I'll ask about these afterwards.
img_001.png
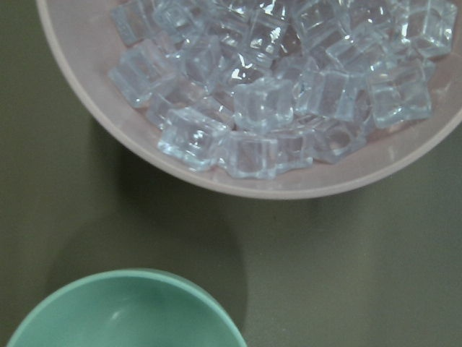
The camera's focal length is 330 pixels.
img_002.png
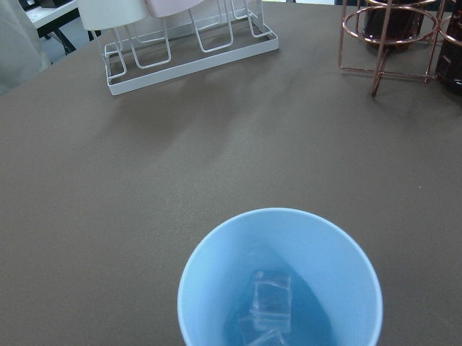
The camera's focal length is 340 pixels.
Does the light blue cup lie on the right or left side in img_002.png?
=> Right
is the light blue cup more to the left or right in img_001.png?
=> Left
